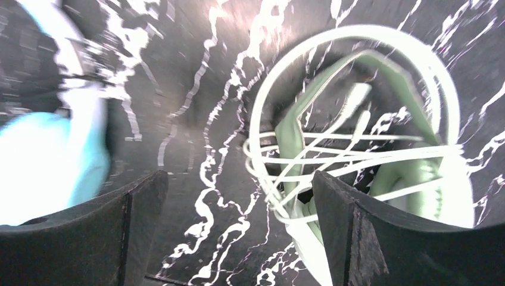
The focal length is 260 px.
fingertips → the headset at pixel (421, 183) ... 16 centimetres
